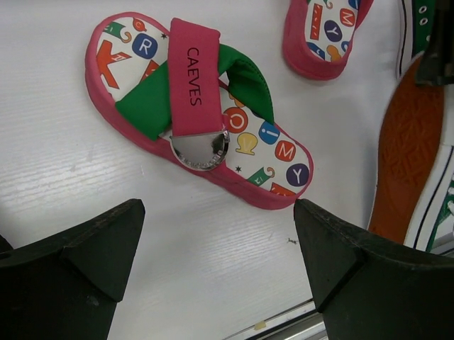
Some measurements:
Which of the flip-flop at (166, 105) or the green sneaker at (416, 12) could the wrist camera touch with a longer straight move? -> the green sneaker
Scanning the image column by column from left to right, which do you reach first, the green sneaker at (416, 12) or the flip-flop at (166, 105)? -> the flip-flop
Looking from the camera, on which side of the flip-flop at (166, 105) would you find the green sneaker at (416, 12), left or right? -> right
To stretch a string straight from the camera to one object, which needs the longer string, the green sneaker at (416, 12) or the flip-flop at (166, 105)? -> the green sneaker
